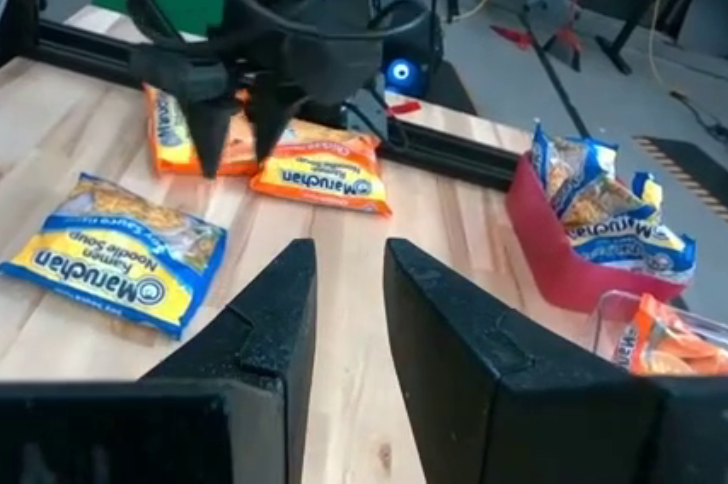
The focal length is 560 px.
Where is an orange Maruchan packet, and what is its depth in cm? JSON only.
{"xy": [662, 348], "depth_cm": 39.3}
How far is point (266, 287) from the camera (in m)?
0.083
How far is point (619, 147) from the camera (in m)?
3.003
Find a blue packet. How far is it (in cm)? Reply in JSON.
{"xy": [120, 253], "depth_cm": 40.5}
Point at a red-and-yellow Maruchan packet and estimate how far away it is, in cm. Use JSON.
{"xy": [321, 169], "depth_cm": 57.1}
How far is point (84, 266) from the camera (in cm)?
39.5
